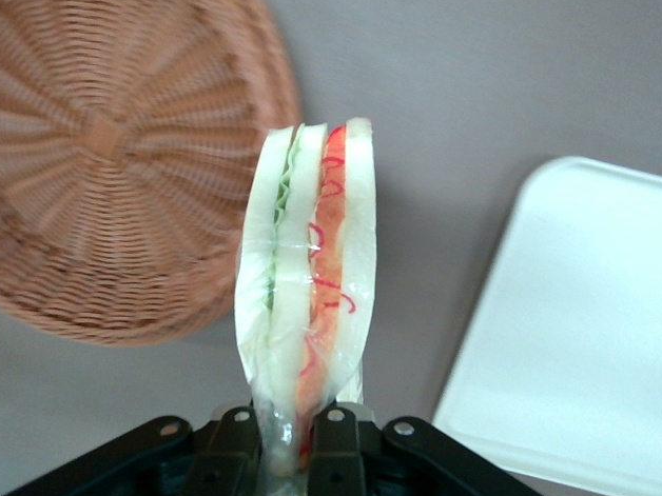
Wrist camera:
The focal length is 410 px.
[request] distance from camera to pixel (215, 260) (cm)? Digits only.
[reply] 30.7
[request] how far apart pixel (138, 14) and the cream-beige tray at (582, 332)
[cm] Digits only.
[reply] 39.7
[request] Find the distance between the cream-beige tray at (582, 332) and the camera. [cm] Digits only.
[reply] 32.1
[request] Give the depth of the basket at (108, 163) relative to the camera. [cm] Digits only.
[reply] 30.0
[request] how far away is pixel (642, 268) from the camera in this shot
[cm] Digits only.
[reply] 30.3
